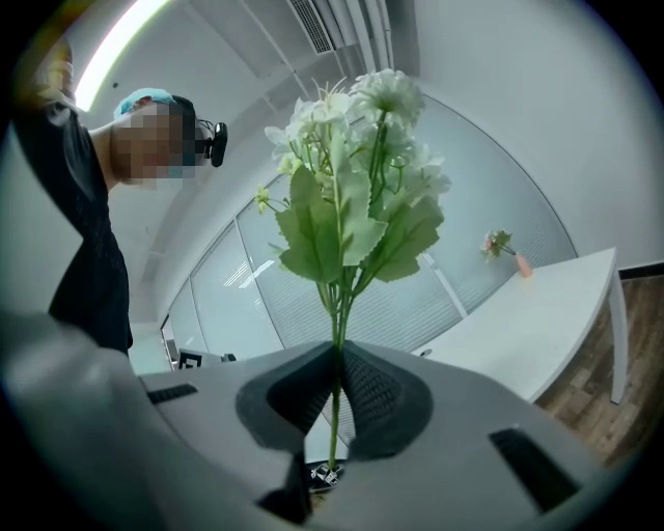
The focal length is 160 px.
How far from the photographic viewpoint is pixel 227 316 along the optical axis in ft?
3.89

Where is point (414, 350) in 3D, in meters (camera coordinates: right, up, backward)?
(0.441, -0.478, -0.744)

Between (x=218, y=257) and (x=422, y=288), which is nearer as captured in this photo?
(x=422, y=288)

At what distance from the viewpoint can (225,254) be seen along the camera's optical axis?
1291 mm

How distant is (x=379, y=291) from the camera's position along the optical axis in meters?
0.86

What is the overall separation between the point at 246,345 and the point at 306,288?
73.8 centimetres

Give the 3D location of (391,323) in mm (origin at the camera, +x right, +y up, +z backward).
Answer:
(318, -332, -810)

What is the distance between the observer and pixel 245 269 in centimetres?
118.0

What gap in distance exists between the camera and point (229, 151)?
5.062ft

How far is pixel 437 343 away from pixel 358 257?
81.6 centimetres

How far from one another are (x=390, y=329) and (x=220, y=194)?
205.1cm

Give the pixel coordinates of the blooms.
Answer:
[357,126]

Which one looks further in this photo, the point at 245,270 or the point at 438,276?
the point at 245,270

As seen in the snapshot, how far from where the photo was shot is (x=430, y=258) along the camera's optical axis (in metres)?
0.77

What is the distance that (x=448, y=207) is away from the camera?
77.7 centimetres

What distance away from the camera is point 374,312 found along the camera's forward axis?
848mm

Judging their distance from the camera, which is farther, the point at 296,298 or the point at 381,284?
the point at 296,298

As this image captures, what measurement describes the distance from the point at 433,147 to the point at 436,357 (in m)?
1.27
